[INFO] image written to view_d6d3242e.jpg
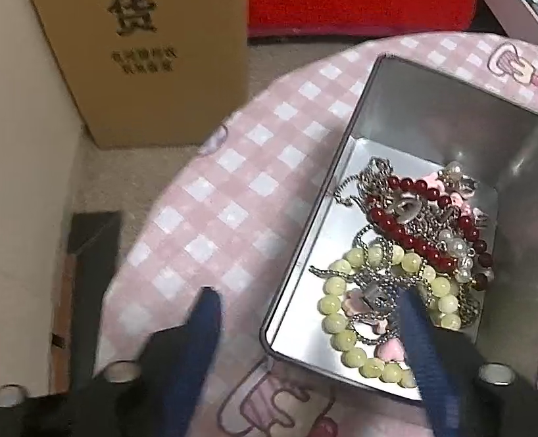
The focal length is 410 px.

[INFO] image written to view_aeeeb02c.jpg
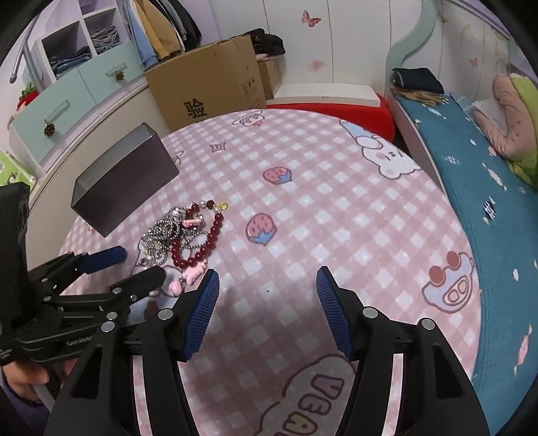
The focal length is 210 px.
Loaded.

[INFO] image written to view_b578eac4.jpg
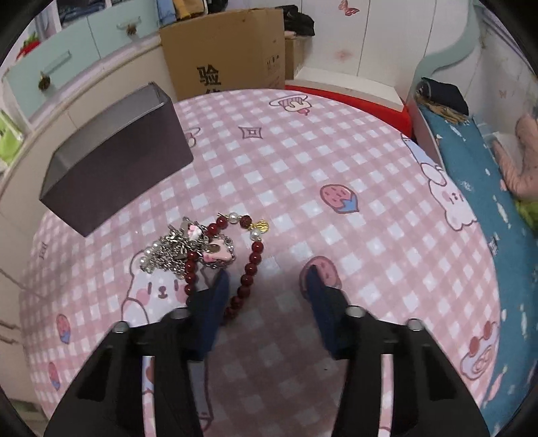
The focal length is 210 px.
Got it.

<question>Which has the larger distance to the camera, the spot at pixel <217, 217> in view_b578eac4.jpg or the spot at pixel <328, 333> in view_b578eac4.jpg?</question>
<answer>The spot at pixel <217, 217> in view_b578eac4.jpg.</answer>
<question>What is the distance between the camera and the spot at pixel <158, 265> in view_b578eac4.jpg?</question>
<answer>13.3cm.</answer>
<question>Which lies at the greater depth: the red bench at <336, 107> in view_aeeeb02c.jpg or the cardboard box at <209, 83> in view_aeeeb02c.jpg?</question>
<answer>The red bench.</answer>
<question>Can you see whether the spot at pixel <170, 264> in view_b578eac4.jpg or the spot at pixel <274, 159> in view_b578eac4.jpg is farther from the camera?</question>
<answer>The spot at pixel <274, 159> in view_b578eac4.jpg.</answer>
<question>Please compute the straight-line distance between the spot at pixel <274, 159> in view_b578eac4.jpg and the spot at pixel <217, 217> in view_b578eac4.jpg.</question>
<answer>7.2cm.</answer>
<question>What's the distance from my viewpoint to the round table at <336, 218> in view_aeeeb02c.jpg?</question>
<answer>17.1cm.</answer>
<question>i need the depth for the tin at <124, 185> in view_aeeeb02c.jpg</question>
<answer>20.8cm.</answer>
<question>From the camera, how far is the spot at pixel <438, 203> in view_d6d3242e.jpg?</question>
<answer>20.2cm.</answer>
